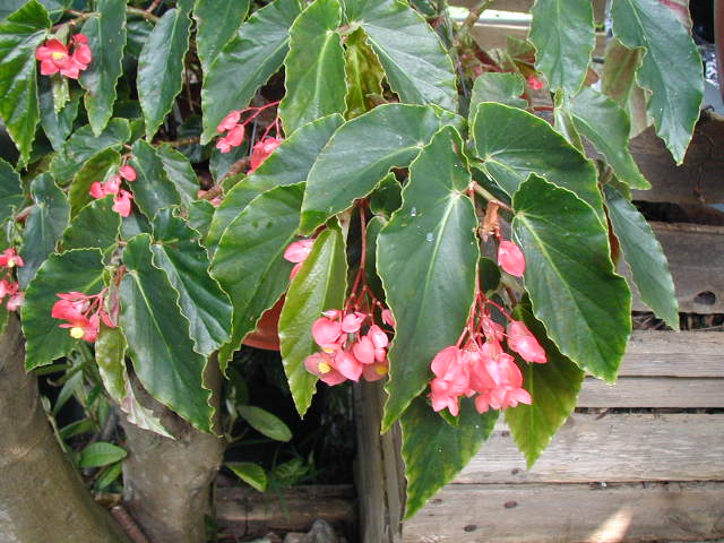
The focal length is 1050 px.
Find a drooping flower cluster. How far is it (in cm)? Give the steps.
Location: (240, 131)
Edge pixels: (218, 123), (281, 144)
Apparent span = sqrt((281 - 218)^2 + (144 - 123)^2) = 66 px
Real span: about 5.5 cm
Depth = focal length * real span / apparent span = 1050 * 5.5 / 66 = 87.5 cm
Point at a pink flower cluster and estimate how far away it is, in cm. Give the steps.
Location: (484, 369)
Edge pixels: (430, 398), (537, 342)
Apparent span = sqrt((537 - 430)^2 + (398 - 342)^2) = 121 px
Real span: about 8.4 cm
Depth = focal length * real span / apparent span = 1050 * 8.4 / 121 = 72.9 cm
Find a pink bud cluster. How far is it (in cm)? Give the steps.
Location: (347, 347)
Edge pixels: (317, 344), (386, 352)
Apparent span = sqrt((386 - 317)^2 + (352 - 344)^2) = 69 px
Real span: about 4.9 cm
Depth = focal length * real span / apparent span = 1050 * 4.9 / 69 = 74.6 cm
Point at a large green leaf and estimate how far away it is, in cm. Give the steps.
Location: (427, 267)
Edge pixels: (388, 428), (449, 127)
Apparent span = sqrt((449 - 388)^2 + (428 - 127)^2) = 307 px
Real span: about 21.2 cm
Depth = focal length * real span / apparent span = 1050 * 21.2 / 307 = 72.5 cm
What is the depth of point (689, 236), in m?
1.187
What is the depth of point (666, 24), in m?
0.899
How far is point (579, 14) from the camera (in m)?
0.878
